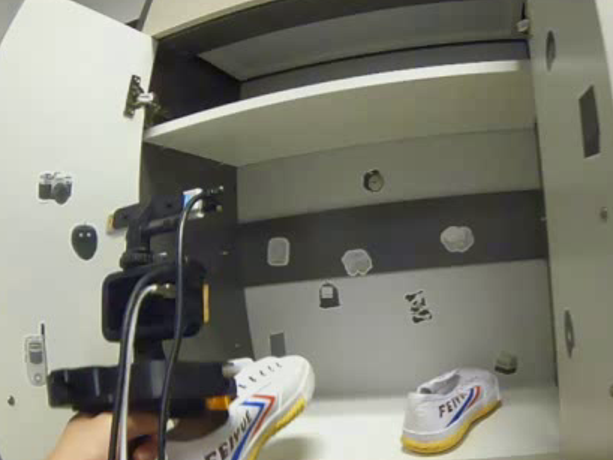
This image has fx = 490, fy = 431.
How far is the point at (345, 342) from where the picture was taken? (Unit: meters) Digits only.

0.764

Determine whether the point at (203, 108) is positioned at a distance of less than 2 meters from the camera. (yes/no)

yes

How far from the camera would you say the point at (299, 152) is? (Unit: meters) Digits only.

0.799

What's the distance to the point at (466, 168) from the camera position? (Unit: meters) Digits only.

0.718

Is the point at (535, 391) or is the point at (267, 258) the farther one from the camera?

point at (267, 258)

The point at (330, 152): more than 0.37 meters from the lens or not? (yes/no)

yes

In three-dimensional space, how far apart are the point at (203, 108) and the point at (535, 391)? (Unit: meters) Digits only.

0.711

